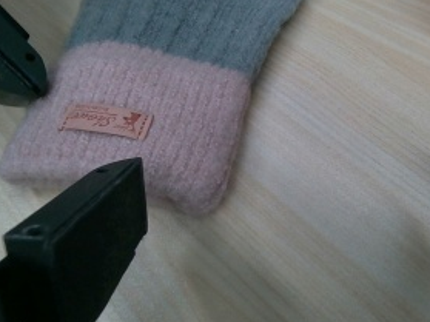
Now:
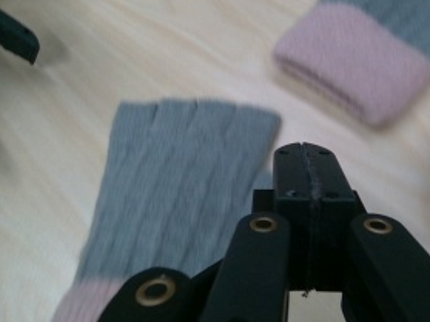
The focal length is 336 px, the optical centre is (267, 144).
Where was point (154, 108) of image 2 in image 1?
out of view
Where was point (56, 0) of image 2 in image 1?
out of view
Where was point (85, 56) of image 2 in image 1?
out of view
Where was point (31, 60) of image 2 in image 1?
out of view
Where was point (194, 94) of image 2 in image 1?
out of view
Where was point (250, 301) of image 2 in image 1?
on the gripper
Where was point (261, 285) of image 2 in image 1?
on the gripper
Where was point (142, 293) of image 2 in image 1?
on the gripper
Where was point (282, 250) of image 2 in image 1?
on the gripper
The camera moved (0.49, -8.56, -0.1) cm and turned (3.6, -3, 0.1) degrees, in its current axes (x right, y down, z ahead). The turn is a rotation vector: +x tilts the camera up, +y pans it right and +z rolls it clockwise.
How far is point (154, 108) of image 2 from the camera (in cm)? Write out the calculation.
In image 1: out of view, so can't triangulate
Depth ≈ 20.0 cm
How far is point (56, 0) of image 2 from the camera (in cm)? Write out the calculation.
In image 1: out of view, so can't triangulate
Depth ≈ 26.7 cm
